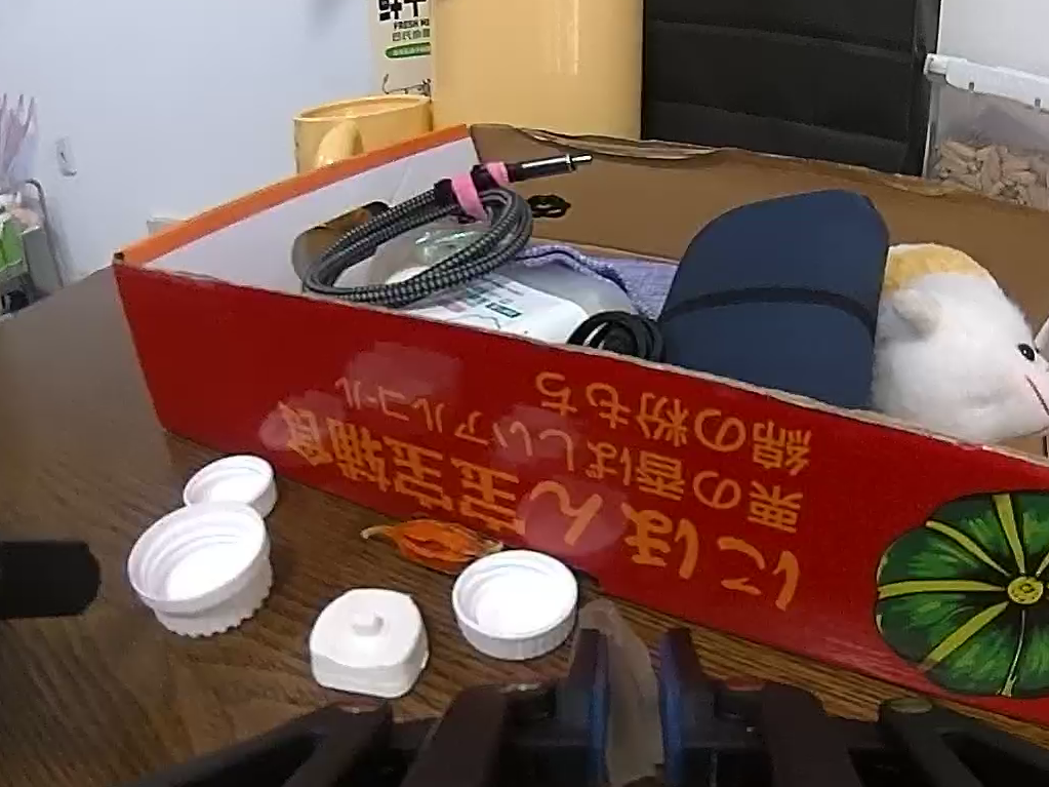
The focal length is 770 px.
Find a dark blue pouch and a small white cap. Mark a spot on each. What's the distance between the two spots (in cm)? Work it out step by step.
Dark blue pouch: at (780, 311), depth ≈ 19.7 cm
Small white cap: at (516, 605), depth ≈ 17.8 cm
Offset across the image ≈ 10.0 cm
Depth offset = 19.7 − 17.8 = 1.9 cm
Distance = √(offset across the image² + depth offset²) = √(10.0² + 1.9²) = 10.2 cm
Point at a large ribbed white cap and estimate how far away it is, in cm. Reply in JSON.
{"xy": [201, 569], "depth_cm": 17.3}
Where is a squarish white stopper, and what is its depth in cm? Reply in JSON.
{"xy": [370, 641], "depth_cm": 16.6}
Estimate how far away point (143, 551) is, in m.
0.176
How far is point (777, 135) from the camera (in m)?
0.484
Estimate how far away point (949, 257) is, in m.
0.246
